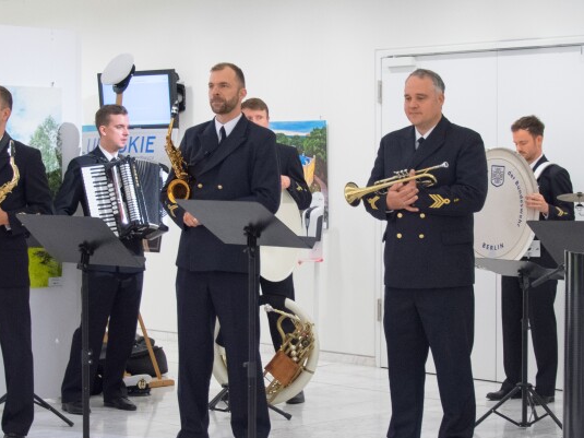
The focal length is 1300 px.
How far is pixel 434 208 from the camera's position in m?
5.91

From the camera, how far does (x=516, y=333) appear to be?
8.29 metres

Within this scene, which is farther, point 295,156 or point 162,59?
point 162,59

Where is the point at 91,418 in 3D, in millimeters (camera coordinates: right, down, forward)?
(-1212, 1207, 7911)

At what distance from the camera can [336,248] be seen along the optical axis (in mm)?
10274

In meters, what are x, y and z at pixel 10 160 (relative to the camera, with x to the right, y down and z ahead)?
(-1.47, -0.31, 6.88)

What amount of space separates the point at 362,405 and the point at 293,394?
0.70 meters

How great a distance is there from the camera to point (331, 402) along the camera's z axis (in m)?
8.38

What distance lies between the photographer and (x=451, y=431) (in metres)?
6.21

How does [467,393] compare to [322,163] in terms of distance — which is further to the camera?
[322,163]

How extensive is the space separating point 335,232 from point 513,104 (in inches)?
75.8

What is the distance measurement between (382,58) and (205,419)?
4077 millimetres

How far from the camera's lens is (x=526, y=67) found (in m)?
9.03

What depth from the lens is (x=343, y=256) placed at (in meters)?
10.2

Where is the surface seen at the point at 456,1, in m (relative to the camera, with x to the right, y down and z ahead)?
(1.20, -1.58, 9.46)

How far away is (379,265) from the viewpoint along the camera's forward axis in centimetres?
997

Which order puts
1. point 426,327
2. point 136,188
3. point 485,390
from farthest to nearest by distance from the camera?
1. point 485,390
2. point 136,188
3. point 426,327

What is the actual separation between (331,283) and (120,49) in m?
3.26

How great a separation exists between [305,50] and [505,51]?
1.94m

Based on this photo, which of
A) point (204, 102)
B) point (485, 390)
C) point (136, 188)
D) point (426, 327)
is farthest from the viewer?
point (204, 102)

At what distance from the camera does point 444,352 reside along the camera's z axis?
608 cm

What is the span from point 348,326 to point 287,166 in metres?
2.65
